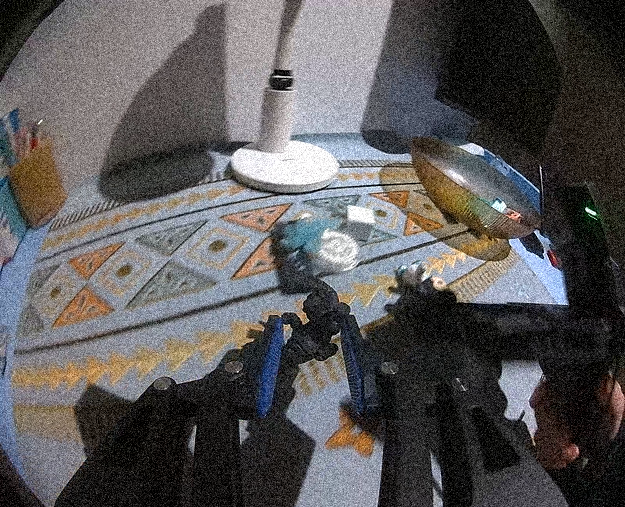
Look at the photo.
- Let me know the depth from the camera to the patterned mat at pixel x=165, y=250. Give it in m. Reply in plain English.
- Close to 0.202m.
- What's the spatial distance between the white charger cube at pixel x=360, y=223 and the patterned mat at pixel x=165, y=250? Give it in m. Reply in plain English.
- roughly 0.194m
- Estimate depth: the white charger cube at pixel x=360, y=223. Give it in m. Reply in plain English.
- 0.231m or so.
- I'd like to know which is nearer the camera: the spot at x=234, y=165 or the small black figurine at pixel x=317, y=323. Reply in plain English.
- The small black figurine at pixel x=317, y=323 is closest.
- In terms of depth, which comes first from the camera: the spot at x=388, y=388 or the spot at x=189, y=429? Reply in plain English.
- The spot at x=388, y=388 is closer.
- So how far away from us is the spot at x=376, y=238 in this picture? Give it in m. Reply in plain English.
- It's 0.255m away.
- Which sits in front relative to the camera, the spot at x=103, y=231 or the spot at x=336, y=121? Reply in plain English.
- The spot at x=103, y=231.
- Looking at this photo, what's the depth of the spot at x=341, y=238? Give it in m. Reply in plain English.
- Depth: 0.225m.
